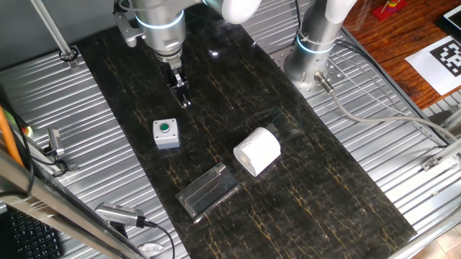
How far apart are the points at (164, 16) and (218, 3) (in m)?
0.113
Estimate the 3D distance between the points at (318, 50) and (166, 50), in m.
0.546
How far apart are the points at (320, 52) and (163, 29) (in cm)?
58.3
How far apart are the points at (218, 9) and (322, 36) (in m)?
0.488
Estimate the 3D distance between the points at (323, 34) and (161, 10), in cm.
55.7
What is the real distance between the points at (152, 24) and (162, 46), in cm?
6.8
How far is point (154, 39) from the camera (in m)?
0.713
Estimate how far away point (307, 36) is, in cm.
104.2
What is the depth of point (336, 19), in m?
0.957
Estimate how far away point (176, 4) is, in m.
0.654
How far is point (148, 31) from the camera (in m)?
0.699
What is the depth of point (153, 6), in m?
0.630
